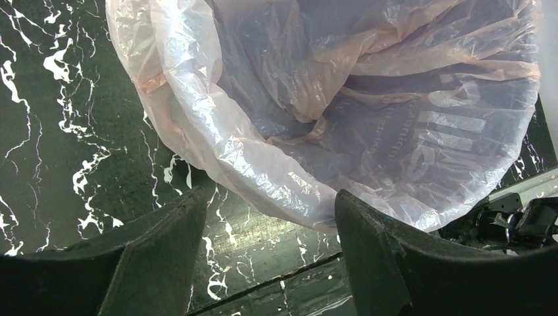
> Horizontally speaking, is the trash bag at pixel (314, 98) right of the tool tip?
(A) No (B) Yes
B
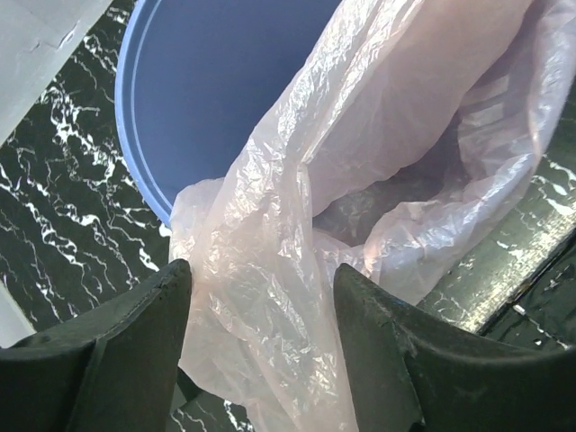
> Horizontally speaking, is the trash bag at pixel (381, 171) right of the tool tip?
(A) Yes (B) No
A
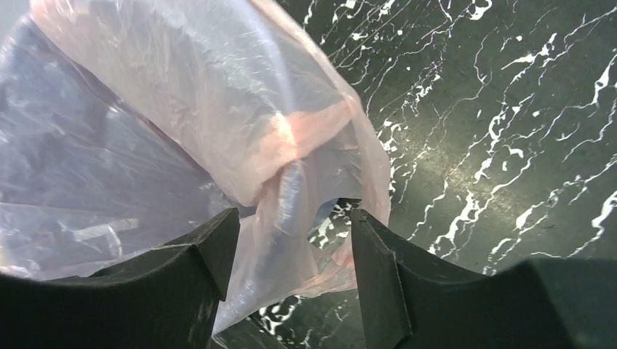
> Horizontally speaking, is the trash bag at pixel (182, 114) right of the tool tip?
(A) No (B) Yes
A
